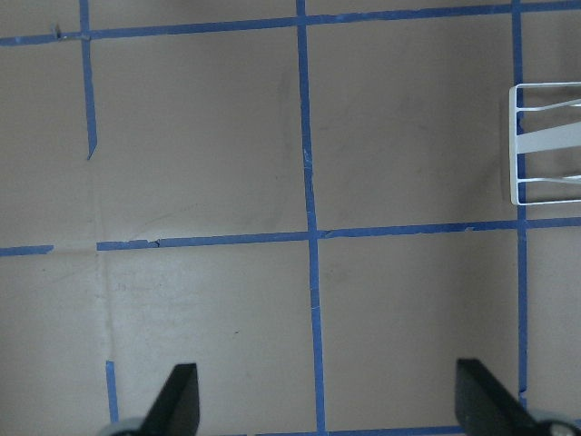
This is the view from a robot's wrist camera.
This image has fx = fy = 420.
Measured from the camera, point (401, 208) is four hundred eighty-one millimetres away.
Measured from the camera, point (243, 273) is four hundred ninety millimetres away.
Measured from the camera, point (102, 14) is four hundred seventy-two millimetres away.
